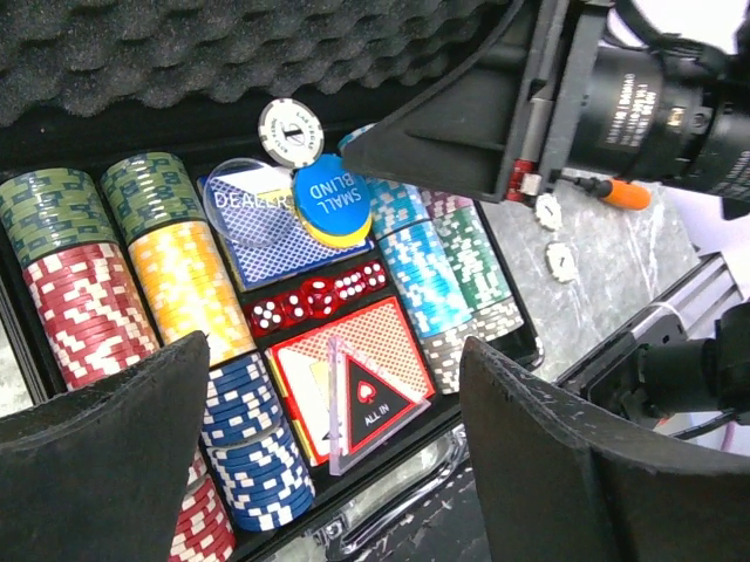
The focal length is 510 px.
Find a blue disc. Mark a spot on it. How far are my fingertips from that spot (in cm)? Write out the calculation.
Where the fingertips would meet: pixel (334, 343), depth ≈ 14.9 cm
Blue disc: pixel (332, 197), depth ≈ 29.4 cm
Ahead = object depth - fingertip depth = 29.4 - 14.9 = 14.5 cm
Right of the fingertips ≈ -0.7 cm
Down from the fingertips ≈ -6.8 cm
Straight-line distance = √(ahead² + right² + down²) = √(14.5² + (-0.7)² + (-6.8)²) = 16.0 cm
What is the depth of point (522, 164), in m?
0.232
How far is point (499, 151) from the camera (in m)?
0.233
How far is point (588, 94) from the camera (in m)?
0.217
